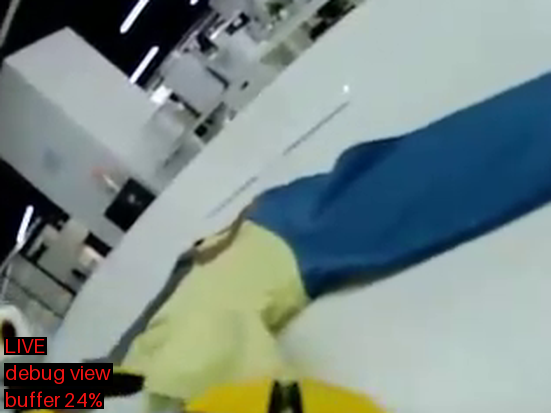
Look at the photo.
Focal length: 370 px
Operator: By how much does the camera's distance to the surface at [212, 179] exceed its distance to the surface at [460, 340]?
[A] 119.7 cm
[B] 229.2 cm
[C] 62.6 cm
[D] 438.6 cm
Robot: C
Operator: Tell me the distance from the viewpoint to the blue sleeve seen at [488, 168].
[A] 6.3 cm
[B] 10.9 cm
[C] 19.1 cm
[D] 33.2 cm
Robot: C
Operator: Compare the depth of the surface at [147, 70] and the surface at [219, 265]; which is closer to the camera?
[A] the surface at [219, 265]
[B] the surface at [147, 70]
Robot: A
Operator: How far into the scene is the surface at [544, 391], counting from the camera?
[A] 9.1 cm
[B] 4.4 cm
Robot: A
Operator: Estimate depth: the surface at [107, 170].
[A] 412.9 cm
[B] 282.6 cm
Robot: B
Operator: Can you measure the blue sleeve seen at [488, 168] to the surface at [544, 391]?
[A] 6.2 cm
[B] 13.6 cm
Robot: B
